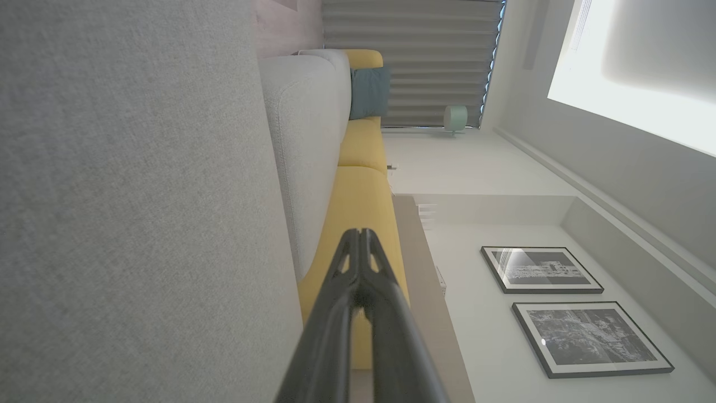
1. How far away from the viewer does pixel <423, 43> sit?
about 3.14 meters
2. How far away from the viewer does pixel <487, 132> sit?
about 3.58 meters
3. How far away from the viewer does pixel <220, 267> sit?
about 0.24 meters
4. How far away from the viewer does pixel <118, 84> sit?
about 0.14 meters
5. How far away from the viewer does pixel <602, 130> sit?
about 2.06 meters
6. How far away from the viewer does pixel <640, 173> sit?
about 1.77 meters
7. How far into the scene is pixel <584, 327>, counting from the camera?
about 1.39 meters
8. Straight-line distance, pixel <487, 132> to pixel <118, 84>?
about 4.03 meters
